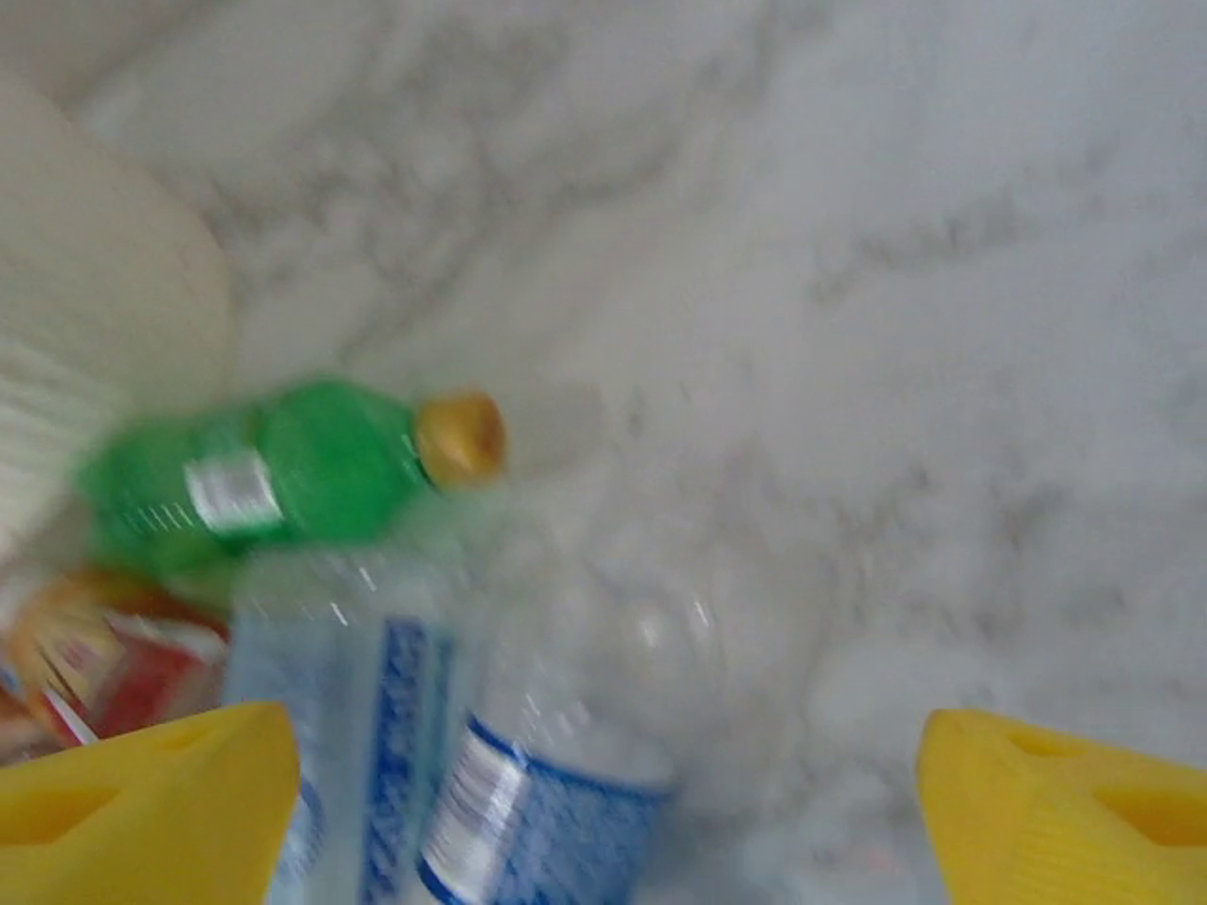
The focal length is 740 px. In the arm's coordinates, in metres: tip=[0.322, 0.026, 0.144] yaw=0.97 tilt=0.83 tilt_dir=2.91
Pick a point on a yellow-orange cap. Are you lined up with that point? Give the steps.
Yellow-orange cap: pixel (462, 438)
Going straight down, the gripper lands at: (782, 724)
Offset right in the image ≈ -0.084 m
Offset up in the image ≈ 0.083 m
Image right, in the arm's axes = (cos(yaw), sin(yaw)) = (cos(0.97), sin(0.97)) = (0.565, 0.825)
Image up, in the arm's axes = (-sin(yaw), cos(yaw)) = (-0.825, 0.565)
Move = offset right × image right + offset up × image up = -0.084 × (0.565, 0.825) + 0.083 × (-0.825, 0.565) = (-0.116, -0.022) m
New position = tip + move = (0.322, 0.026) + (-0.116, -0.022) = (0.206, 0.004) m
Length of the move = √((-0.116)² + (-0.022)²) = 0.118 m
Lined up (within 0.02 m)? 0.118 ≥ 0.02, so no
